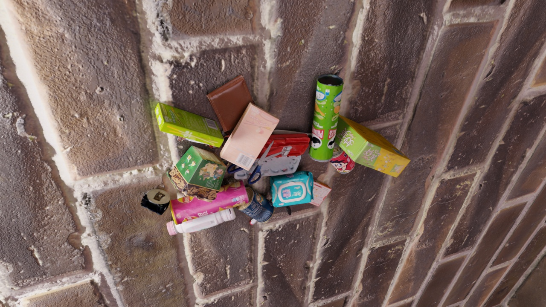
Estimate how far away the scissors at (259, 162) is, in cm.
106.2
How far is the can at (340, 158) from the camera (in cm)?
120.5
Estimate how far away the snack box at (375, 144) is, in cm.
115.0
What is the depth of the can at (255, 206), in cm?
118.9
